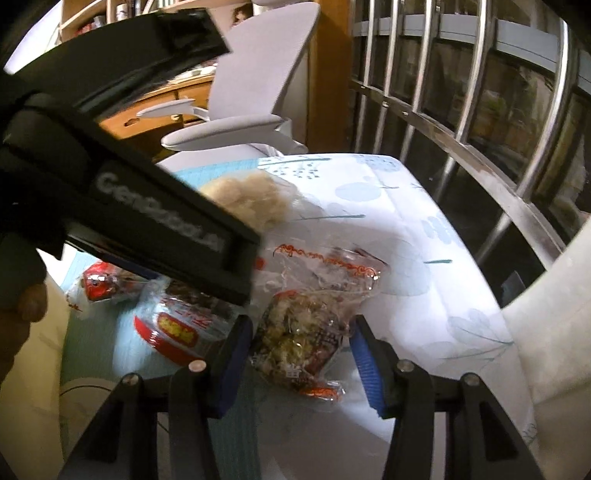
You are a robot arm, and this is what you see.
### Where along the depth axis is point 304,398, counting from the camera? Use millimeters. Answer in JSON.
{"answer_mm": 111}

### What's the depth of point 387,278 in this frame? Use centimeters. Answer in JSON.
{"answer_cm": 16.9}

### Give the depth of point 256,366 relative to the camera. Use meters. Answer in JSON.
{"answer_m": 0.100}

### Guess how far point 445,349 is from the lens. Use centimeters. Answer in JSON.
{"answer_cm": 12.5}

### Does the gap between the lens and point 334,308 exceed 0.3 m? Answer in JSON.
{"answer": false}

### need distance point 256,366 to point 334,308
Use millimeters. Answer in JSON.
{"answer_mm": 50}

